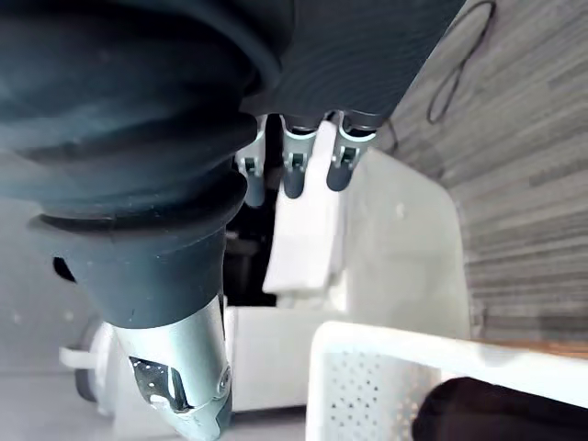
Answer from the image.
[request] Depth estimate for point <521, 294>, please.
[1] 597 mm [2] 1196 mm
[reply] 1
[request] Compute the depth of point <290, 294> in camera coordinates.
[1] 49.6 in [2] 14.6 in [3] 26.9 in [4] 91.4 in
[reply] 3
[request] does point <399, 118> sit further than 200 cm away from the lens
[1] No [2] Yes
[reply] 1
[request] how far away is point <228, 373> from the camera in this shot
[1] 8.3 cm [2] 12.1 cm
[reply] 1
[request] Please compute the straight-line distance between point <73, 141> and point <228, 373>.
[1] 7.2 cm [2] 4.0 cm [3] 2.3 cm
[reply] 1
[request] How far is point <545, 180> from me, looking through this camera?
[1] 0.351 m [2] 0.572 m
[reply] 2
